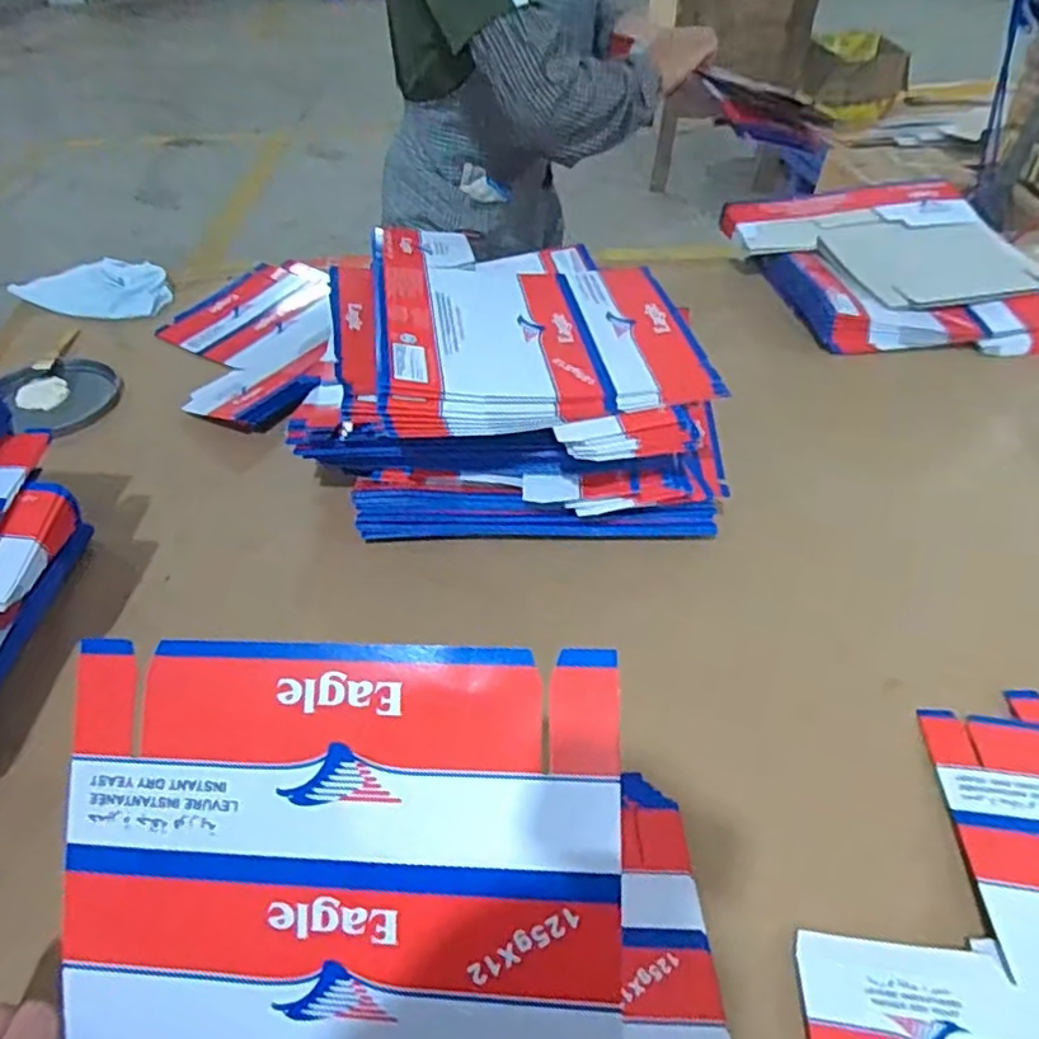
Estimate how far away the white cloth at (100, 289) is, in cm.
111.5
